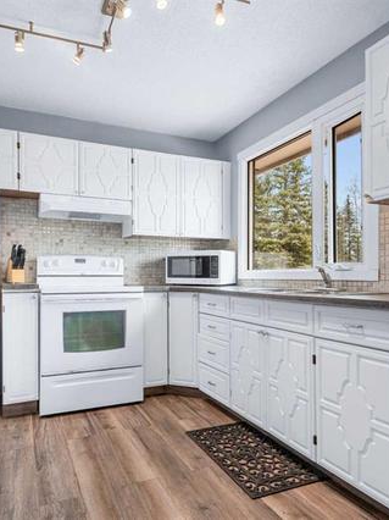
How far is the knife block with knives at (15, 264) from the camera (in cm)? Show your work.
Edge pixels: (16, 244), (15, 284)
Actual size ≈ 34.6 cm
Size in the image = √((16 − 15)² + (284 − 244)²) = 40 px
Focal length ≈ 380 px
Distance = focal length × actual size / size in the image = 380 × 34.6 / 40 = 328.7 cm
